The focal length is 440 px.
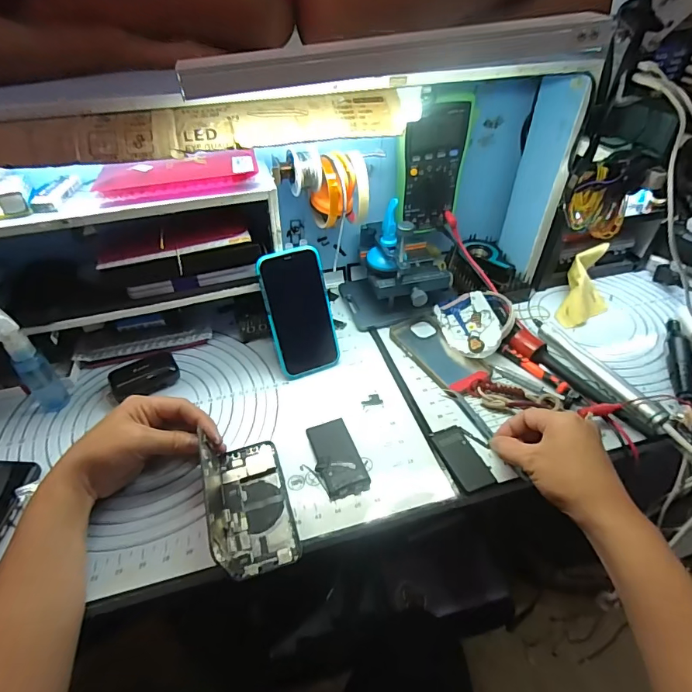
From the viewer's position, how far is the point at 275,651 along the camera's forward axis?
72.5 centimetres

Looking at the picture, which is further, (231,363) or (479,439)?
(231,363)

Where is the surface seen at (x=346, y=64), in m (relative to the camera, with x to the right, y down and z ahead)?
(0.000, -0.240, 0.377)

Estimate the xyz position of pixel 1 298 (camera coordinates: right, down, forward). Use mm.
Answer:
(-371, -51, 465)

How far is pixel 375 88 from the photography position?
1.387 feet

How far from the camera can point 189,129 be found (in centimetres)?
37.0

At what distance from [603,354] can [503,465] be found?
24.5cm

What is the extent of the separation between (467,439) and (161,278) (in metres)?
0.383

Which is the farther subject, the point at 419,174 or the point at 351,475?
the point at 419,174

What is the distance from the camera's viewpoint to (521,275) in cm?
64.2

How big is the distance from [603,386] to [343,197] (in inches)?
14.71

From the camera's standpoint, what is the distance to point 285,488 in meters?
0.433

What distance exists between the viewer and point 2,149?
337 mm

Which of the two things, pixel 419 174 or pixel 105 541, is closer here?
pixel 105 541

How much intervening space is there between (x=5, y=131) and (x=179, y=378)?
0.958 ft

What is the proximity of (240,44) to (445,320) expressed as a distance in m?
0.394

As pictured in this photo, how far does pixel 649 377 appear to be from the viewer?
1.785 ft

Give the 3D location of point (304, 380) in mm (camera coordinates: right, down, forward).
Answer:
(-51, 42, 535)

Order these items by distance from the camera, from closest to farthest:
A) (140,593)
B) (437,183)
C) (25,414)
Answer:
(140,593), (25,414), (437,183)

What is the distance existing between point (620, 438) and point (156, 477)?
48.7cm

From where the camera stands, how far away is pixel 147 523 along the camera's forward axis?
408 millimetres

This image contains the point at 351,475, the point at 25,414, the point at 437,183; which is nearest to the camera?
the point at 351,475

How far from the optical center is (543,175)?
0.573m
